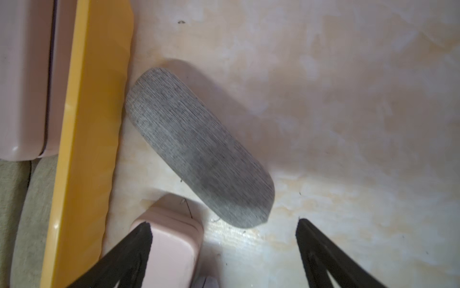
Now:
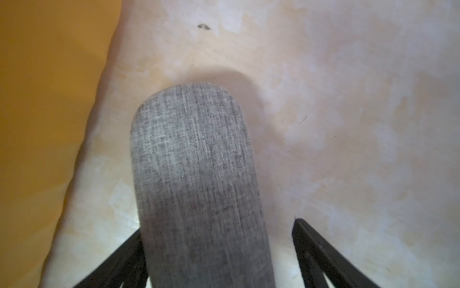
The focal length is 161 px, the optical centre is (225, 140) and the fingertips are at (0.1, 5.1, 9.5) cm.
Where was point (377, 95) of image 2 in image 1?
[298, 37]
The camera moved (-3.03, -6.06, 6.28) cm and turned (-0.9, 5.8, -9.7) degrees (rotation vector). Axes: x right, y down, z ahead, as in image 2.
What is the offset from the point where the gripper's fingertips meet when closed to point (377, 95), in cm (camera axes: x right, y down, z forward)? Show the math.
Same point in image 1: (298, 37)
Lens distortion: small
Corrected for the turn = (298, 37) rotated by (0.9, -5.8, 9.7) degrees = (295, 50)
Shift in x = 295 - 377 = -82 px
Pixels from centre = 295 - 225 = 70 px
Depth = (focal length * move right - pixels from centre * move ahead) / shift = (161 * (-3.03) - 70 * 6.28) / (-82) = (-487.83 - 439.6) / (-82) = -927.43 / (-82) = 11.3 cm
Right of the camera: about 10.7 cm
Down from the camera: about -2.9 cm
Offset = (right, down, depth) - fingertips = (10.7, -2.9, 11.3) - (0.1, 5.1, 9.5) = (10.6, -8.0, 1.8) cm
Would the fingertips close on that exact spot? no
